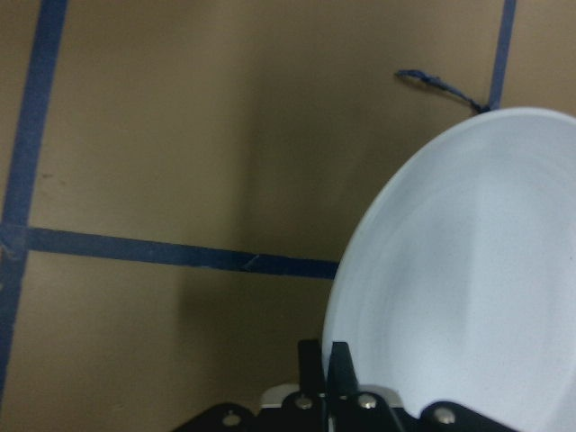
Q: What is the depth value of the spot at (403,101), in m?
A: 0.238
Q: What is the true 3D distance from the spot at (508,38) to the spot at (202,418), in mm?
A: 277
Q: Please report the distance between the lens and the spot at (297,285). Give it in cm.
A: 22.1
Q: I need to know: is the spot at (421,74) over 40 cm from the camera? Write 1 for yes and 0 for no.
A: 0
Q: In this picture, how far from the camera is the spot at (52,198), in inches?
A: 7.1
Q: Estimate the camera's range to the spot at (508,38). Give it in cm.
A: 26.2
